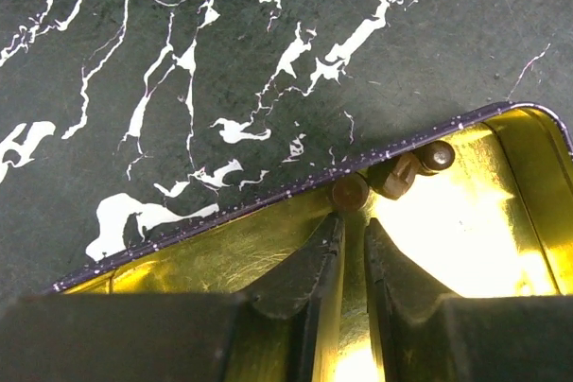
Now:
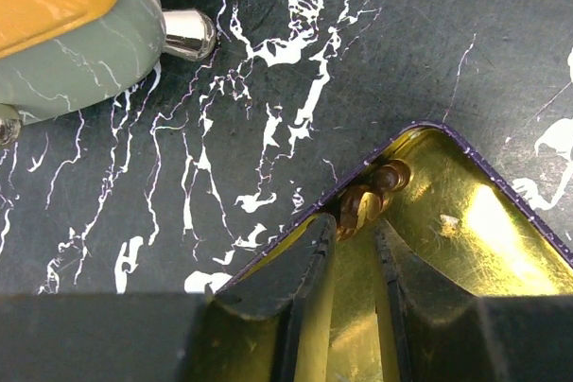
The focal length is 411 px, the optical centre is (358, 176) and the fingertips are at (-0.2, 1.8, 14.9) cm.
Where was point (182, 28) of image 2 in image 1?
out of view
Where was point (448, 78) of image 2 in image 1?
[509, 78]
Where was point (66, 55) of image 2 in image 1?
out of view
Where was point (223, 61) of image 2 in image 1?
out of view
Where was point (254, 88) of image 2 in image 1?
out of view
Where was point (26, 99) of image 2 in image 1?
out of view
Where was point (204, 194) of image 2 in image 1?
[173, 99]
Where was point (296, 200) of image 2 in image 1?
[294, 148]
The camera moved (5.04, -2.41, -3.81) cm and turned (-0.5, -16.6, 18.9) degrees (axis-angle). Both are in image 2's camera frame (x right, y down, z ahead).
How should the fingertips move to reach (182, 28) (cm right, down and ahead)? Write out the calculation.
Same point in image 1: out of view, so can't triangulate
Estimated depth ~ 19.1 cm
Right of the camera ~ -8.3 cm
Down from the camera ~ -7.0 cm
From the fingertips = (right, down, depth) - fingertips = (-8.3, -7.0, 19.1) - (-0.2, 1.8, 14.9) = (-8.1, -8.8, 4.2) cm
Between the fingers? no
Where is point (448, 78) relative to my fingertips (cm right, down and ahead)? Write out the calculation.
Same point in image 1: (509, 78)
Lens distortion: small
Without the rotation = (509, 78) rotated by (0.5, 16.6, -18.9) degrees = (613, -13)
Shift in x = 613 - 448 = 165 px
Pixels from centre = 613 - 358 = 255 px
Depth = (focal length * move right - pixels from centre * move ahead) / shift = (411 * 5.04 - 255 * (-3.81)) / 165 = (2071.44 - (-971.55)) / 165 = 3042.99 / 165 = 18.4 cm
Right of the camera = (x - centre x) * depth / focal length = (448 - 358) * 18.4 / 411 = 4.0 cm
Down from the camera = (y - centre y) * depth / focal length = (78 - 176) * 18.4 / 411 = -4.4 cm
From the fingertips = (right, down, depth) - fingertips = (4.0, -4.4, 18.4) - (-0.2, 1.8, 14.9) = (4.2, -6.2, 3.5) cm
Between the fingers? no
